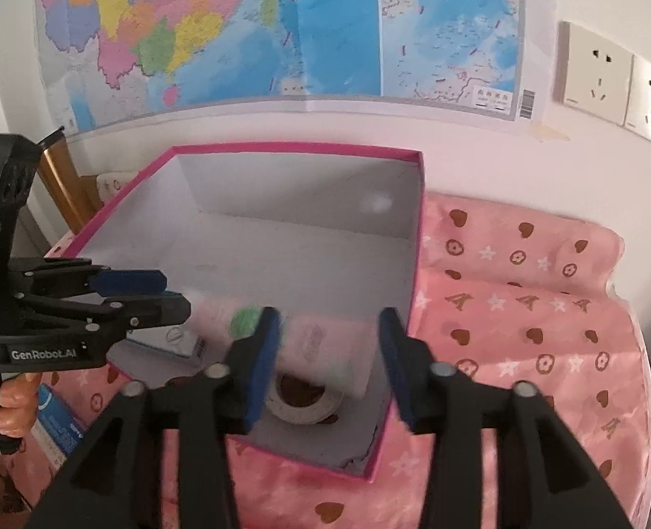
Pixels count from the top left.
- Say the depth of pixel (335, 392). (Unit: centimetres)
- In camera coordinates, pixel (335, 392) has a depth of 18 centimetres.
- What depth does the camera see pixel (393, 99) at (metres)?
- The z-distance from the camera to pixel (393, 99) is 0.23 metres.
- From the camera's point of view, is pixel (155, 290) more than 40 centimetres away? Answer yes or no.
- No
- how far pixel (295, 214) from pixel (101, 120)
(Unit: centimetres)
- Pixel (101, 120) lies at a distance from pixel (295, 214) of about 43 centimetres.
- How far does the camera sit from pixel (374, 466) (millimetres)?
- In this image, the depth of pixel (374, 466) is roughly 86 millimetres.
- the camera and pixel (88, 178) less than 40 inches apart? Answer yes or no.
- Yes
